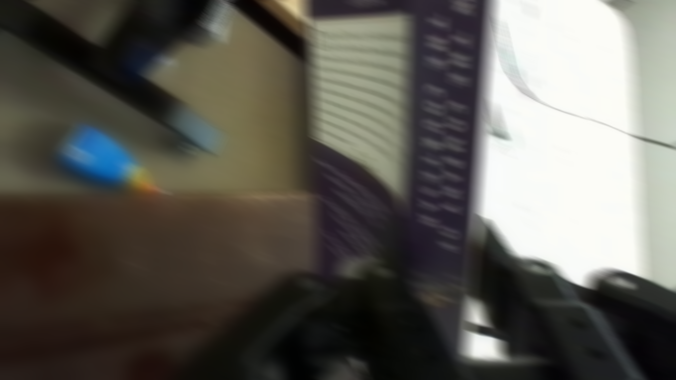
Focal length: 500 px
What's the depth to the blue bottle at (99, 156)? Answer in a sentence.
I'd say 1.173m.

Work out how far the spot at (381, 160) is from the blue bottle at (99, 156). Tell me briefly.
Best guess: 1.161m.

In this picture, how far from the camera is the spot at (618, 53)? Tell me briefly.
Roughly 2.199m.

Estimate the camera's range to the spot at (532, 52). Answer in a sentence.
The spot at (532, 52) sits about 1.787m away.

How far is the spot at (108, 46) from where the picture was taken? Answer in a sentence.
It's about 1.098m away.

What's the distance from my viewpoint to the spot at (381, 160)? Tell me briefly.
0.166m or so.

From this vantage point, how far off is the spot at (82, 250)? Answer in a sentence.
The camera is 0.510m from the spot at (82, 250).

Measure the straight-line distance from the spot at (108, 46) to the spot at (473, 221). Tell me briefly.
Looks like 1.149m.

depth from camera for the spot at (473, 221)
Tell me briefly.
Roughly 0.139m.

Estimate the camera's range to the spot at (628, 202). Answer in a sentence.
I'd say 2.108m.

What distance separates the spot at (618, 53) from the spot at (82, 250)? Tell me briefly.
Around 2.366m.

